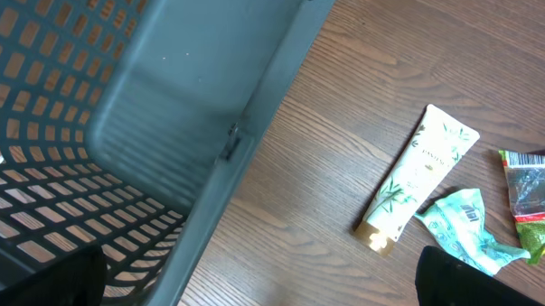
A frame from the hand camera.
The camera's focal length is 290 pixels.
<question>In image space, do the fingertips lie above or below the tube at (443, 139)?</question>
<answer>below</answer>
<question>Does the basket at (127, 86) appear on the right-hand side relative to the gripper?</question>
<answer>no</answer>
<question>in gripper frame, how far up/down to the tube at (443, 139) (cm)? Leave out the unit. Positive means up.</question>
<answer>-7.6</answer>
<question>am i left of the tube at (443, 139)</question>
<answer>yes</answer>
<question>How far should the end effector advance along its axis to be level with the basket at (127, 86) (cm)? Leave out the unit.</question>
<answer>39.6</answer>
